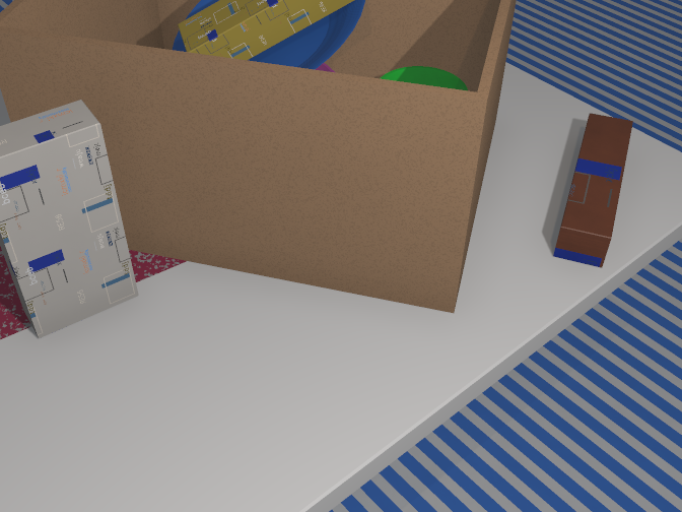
- Say the depth of the box at (x=595, y=191). Answer in metres.
- The box at (x=595, y=191) sits about 0.810 metres away.
- Quick one: depth of the surface at (x=245, y=264)? Answer in metres.
- Roughly 0.772 metres from the viewpoint.
- Which is the far one, the surface at (x=578, y=169) or the surface at (x=532, y=407)?
- The surface at (x=532, y=407), I'd say.
- For this image, is the surface at (x=240, y=188) less than 0.49 metres away from the camera? (Y/N)
- N.
- How far off is the box at (x=595, y=191) from the surface at (x=245, y=264)? Answer in metres.
- Around 0.336 metres, point to point.
- Which of the two, the surface at (x=290, y=16) or the surface at (x=468, y=145), is further from the camera?
- The surface at (x=290, y=16) is further away.
